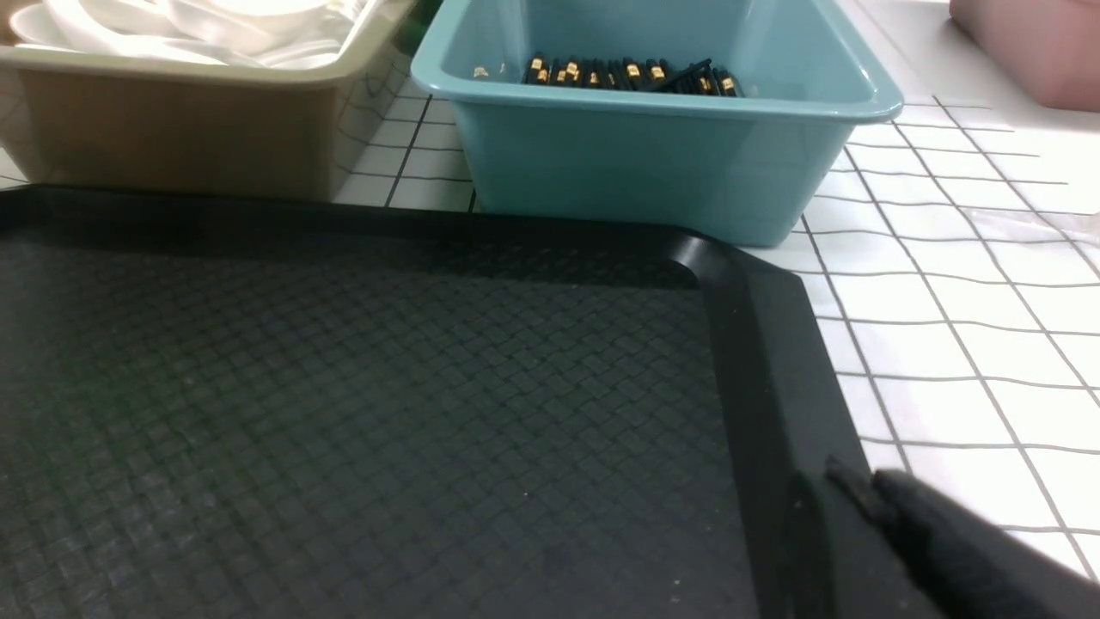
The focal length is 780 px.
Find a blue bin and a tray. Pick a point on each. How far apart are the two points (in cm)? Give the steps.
Blue bin: pixel (708, 164), depth: about 39.8 cm
Tray: pixel (388, 413), depth: about 32.0 cm
Difference in the image plane: about 18.8 cm
Depth difference = 39.8 - 32.0 = 7.8 cm
Straight-line distance = sqrt(difference in the image plane^2 + depth difference^2) = sqrt(18.8^2 + 7.8^2) = 20.4 cm
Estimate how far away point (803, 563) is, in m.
0.090
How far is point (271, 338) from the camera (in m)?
0.355
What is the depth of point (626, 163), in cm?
40.1
